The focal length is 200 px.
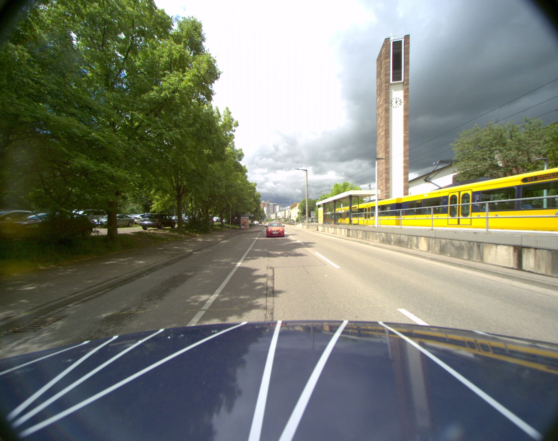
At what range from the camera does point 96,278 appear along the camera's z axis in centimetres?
573

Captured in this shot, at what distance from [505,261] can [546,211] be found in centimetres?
628

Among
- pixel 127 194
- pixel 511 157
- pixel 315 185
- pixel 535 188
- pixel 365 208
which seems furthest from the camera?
pixel 315 185

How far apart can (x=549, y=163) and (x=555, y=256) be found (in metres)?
18.0

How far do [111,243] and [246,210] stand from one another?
28.5 meters

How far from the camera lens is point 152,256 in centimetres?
918

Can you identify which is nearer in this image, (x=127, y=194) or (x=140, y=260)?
(x=127, y=194)

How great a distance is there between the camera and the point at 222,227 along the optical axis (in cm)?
3427

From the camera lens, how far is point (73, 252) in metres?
8.09

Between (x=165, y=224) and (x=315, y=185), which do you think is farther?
(x=315, y=185)

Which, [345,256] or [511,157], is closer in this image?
[345,256]

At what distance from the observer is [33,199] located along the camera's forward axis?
18.9 feet

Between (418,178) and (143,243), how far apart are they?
7334 cm

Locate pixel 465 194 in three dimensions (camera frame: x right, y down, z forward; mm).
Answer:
(10923, -1675, 11544)

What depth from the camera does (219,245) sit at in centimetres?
1449

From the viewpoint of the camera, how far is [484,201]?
1075cm

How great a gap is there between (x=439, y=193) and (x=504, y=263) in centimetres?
1019

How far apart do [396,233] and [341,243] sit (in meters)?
4.06

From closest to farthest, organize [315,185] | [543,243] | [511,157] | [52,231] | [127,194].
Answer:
[543,243] → [127,194] → [52,231] → [511,157] → [315,185]

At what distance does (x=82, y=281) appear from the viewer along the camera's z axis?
5.42 meters

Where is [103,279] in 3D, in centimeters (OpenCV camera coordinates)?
(-514, 165, 570)

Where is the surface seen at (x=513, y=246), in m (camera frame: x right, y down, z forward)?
(5.74, 0.58, 4.82)

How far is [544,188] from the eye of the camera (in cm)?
989
